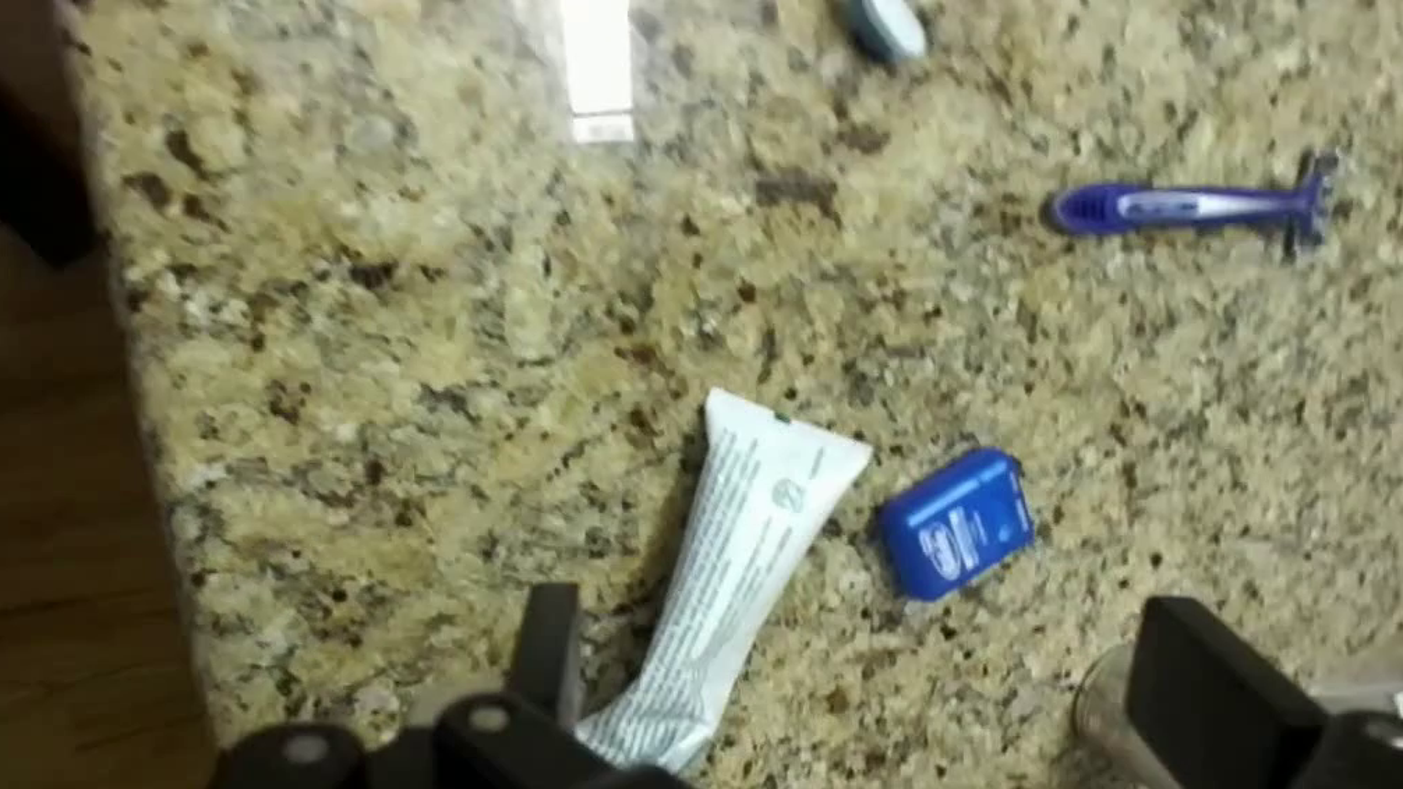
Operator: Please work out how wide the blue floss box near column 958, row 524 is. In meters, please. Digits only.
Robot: 0.056
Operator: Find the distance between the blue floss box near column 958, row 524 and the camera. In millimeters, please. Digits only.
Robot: 356
